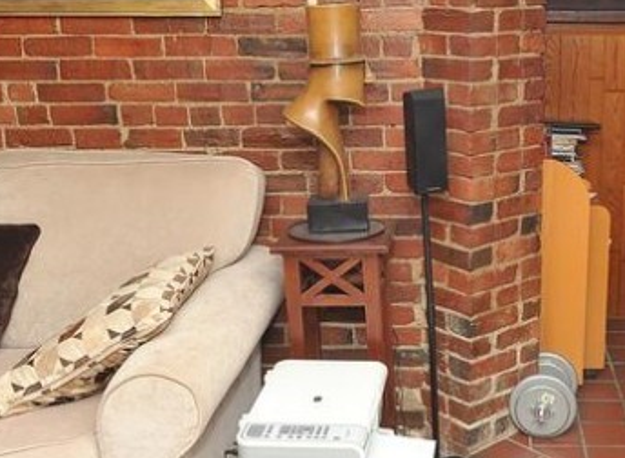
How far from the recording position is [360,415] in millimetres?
1960

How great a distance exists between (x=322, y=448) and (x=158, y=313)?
1.63ft

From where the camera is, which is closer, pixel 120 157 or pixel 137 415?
pixel 137 415

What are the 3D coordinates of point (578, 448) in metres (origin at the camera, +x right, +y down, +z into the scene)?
(0.79, 0.65, 2.67)

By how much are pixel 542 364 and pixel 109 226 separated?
138cm

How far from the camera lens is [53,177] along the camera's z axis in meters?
2.61

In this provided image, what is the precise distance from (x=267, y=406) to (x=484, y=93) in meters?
1.06

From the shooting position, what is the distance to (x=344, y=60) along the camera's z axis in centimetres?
231

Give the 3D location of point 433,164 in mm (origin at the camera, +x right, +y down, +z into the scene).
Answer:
(314, -168, 2306)

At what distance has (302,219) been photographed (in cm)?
283

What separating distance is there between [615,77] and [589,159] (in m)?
0.32

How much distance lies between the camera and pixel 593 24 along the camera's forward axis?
10.9 feet

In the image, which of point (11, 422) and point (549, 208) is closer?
point (11, 422)

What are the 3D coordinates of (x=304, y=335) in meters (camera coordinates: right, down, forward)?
(-0.02, 0.28, 2.46)

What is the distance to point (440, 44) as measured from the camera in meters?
2.51

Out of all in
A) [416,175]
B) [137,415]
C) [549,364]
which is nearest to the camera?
[137,415]

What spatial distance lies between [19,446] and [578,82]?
92.3 inches

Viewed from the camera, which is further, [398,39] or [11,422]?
[398,39]

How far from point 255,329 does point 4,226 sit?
2.62 feet

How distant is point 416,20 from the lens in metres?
2.56

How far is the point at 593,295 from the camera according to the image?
2.99 metres

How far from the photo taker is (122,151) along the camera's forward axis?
8.95 ft

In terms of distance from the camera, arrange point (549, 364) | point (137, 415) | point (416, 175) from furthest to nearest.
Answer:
point (549, 364) > point (416, 175) > point (137, 415)
